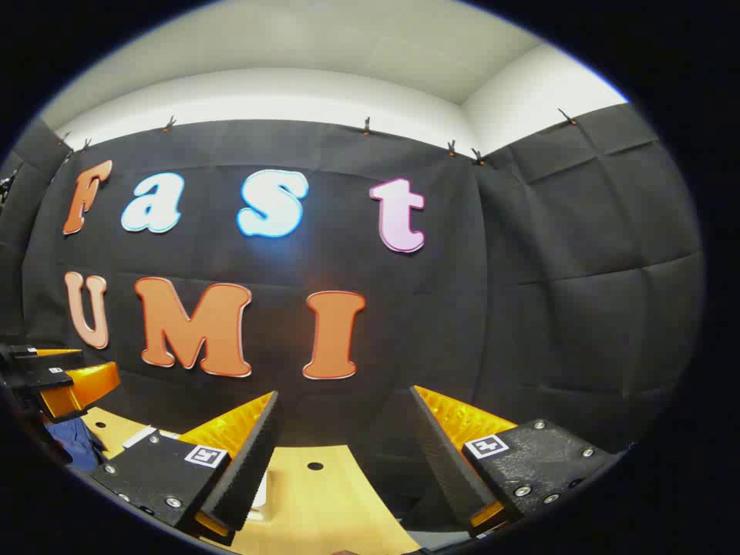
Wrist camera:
Operator: Please report the distance between the lens and the spot at pixel (508, 199). (Unit: inches)
Robot: 34.1 in
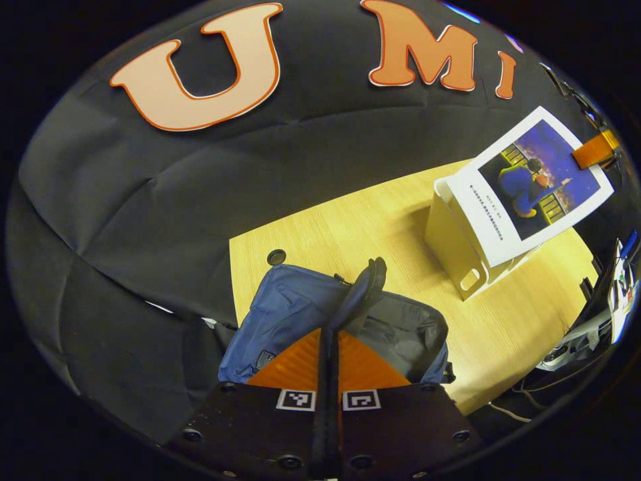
Operator: Please report the distance between the lens and the blue fabric schoolbag at (290, 307). (Unit: inches)
Robot: 15.1 in
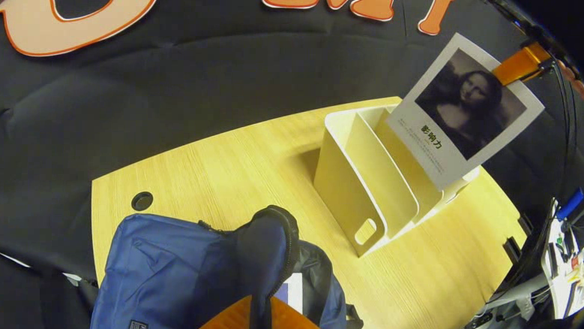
Operator: Please report the distance between the lens and the pale wooden bench at (225, 176). (Unit: inches)
Robot: 22.0 in
